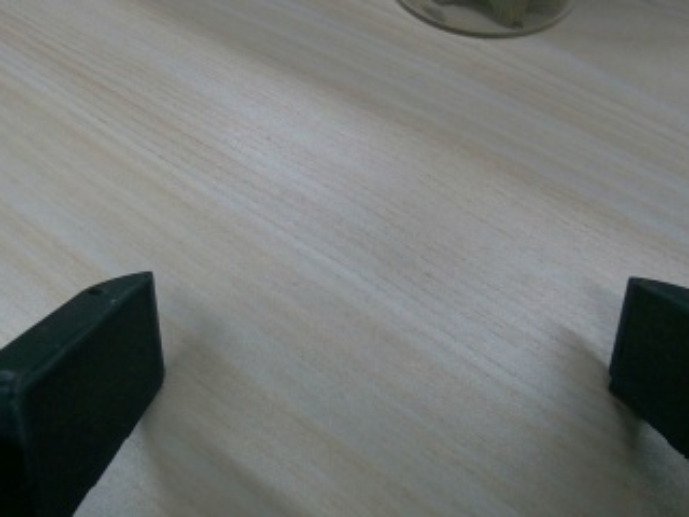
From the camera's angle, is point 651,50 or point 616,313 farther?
point 651,50

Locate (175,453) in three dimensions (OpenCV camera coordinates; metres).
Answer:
(-0.033, 0.038, 0.091)

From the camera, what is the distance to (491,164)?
0.12 meters

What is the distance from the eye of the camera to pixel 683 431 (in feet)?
0.23

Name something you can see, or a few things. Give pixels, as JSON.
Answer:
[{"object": "jar", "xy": [485, 11]}]

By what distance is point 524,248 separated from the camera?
111 mm

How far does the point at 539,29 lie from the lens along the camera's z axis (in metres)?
0.14

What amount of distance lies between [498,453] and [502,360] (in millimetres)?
19

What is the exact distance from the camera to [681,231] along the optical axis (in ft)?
0.37

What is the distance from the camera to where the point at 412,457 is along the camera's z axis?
0.298 ft

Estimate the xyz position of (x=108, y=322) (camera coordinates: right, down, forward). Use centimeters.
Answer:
(-3.4, 0.9, 6.6)

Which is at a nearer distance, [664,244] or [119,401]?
[119,401]

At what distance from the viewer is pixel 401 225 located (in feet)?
0.37

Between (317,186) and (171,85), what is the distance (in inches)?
2.22

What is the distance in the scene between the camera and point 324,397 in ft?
0.31

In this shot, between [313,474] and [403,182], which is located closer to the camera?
[313,474]

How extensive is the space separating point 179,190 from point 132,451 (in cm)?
6.2
